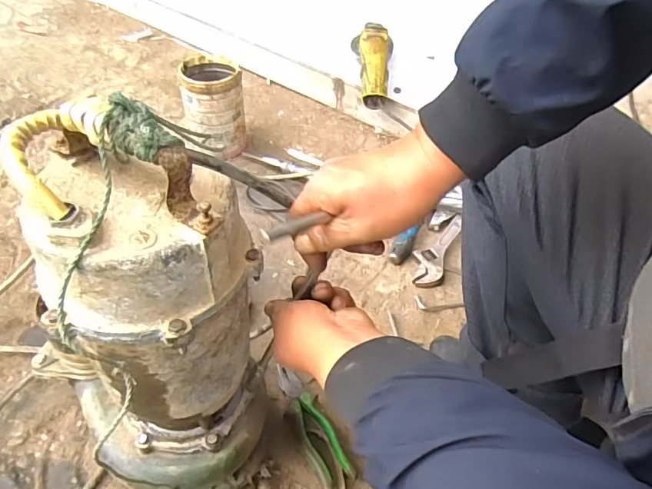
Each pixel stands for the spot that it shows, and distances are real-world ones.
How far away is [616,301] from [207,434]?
0.430 metres

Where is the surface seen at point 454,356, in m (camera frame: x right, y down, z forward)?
(0.191, 0.166, 0.701)

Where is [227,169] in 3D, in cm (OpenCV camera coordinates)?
(-7.0, -5.3, 33.6)

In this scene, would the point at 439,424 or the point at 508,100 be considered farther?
the point at 508,100

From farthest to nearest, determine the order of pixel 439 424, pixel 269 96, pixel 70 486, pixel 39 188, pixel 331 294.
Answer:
pixel 269 96 > pixel 70 486 > pixel 331 294 > pixel 39 188 > pixel 439 424

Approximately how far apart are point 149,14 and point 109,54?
0.669 ft

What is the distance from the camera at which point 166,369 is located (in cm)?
38.7

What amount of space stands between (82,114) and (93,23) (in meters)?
1.502

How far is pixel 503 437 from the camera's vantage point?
0.812 ft

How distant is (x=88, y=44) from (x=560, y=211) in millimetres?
1486

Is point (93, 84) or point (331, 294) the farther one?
point (93, 84)

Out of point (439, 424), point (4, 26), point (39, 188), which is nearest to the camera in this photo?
point (439, 424)

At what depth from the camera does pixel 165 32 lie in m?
1.479

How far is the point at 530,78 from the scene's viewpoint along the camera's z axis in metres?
0.288

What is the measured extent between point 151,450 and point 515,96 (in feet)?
1.632

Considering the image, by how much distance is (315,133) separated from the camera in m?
1.141

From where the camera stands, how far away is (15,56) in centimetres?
136.8

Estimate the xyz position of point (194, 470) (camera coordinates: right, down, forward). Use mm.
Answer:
(-144, 247, 515)

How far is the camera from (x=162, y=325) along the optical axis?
1.112ft

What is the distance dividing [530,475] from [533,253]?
29.0 centimetres

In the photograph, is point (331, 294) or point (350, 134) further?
point (350, 134)

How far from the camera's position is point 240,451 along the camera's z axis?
1.765 ft

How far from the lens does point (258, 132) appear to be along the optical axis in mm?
1155
